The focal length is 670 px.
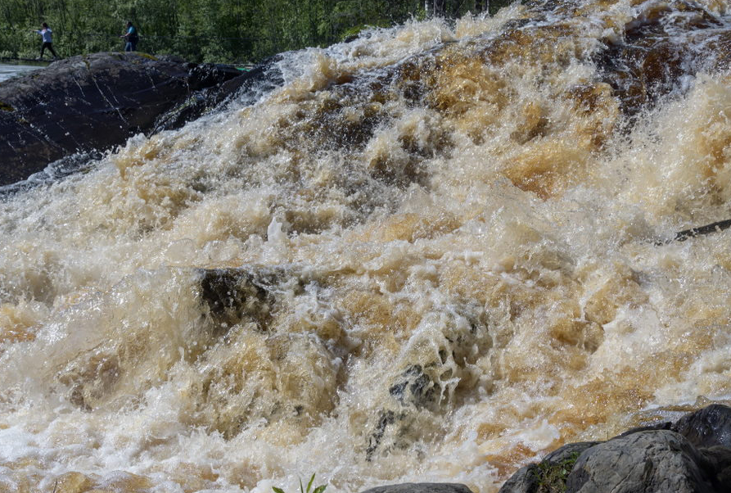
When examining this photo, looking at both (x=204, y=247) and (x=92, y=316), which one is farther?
(x=204, y=247)

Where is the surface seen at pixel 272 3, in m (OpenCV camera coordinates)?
(-4.07, -10.72, 30.54)

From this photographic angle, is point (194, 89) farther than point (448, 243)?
Yes

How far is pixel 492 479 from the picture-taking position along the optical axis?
11.7ft

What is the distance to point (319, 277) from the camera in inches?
215

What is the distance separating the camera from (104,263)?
663cm

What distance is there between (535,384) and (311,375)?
155 cm

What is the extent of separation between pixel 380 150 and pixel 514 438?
182 inches

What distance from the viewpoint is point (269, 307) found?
5.05 m

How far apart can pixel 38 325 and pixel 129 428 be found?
1.83 metres

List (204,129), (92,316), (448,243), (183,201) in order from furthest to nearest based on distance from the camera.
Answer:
(204,129)
(183,201)
(448,243)
(92,316)

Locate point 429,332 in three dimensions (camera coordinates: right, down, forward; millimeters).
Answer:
(468, 632, 4817)

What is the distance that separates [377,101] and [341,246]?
118 inches

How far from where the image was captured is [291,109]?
8561mm

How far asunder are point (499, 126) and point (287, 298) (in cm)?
400

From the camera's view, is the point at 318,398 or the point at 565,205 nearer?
the point at 318,398

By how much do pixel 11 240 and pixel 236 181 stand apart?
2.43 meters

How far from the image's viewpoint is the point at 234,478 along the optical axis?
3872 mm

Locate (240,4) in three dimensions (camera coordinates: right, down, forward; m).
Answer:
(-5.69, -11.00, 31.52)

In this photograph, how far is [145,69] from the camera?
413 inches

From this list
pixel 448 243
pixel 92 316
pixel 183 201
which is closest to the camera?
pixel 92 316

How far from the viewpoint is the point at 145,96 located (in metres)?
10.1

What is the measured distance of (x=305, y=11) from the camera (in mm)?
29012
